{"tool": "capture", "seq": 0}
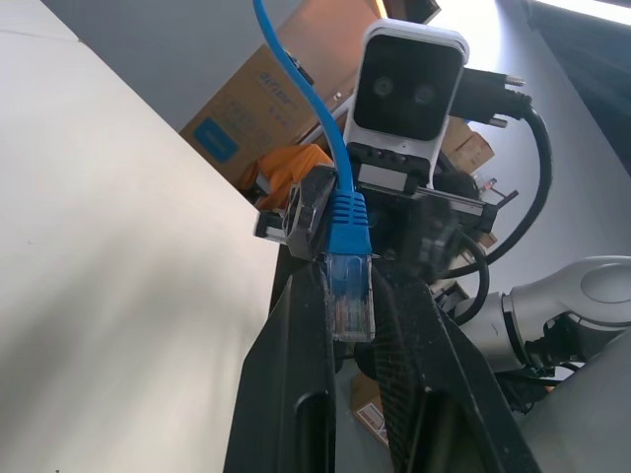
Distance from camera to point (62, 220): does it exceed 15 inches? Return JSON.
{"estimate": false}
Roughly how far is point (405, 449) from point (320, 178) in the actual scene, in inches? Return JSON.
{"estimate_in": 3.4}
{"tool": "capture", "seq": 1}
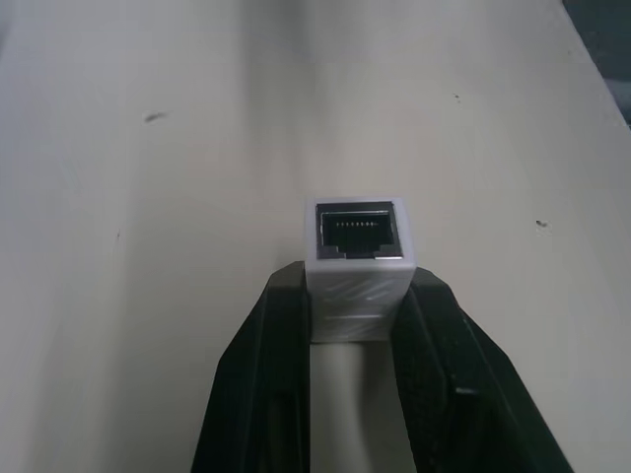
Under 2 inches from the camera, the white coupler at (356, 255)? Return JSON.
{"estimate": false}
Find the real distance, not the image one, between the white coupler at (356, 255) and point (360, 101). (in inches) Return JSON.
{"estimate_in": 3.0}
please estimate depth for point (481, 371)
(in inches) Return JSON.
{"estimate_in": 2.4}
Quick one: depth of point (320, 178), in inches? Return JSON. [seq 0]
{"estimate_in": 5.1}
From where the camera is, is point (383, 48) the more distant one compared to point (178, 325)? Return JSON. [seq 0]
{"estimate": false}
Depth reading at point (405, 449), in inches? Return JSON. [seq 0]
{"estimate_in": 2.5}
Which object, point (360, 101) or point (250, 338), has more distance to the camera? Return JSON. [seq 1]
{"estimate": "point (360, 101)"}
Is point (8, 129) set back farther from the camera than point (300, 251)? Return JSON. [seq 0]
{"estimate": true}
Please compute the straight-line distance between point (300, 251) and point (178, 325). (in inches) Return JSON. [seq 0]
{"estimate_in": 8.6}
